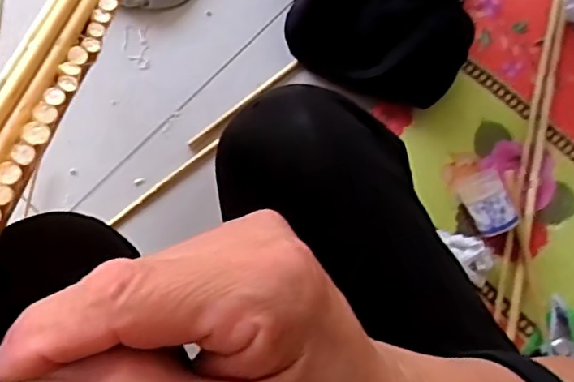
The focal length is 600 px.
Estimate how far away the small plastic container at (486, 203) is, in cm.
80.8
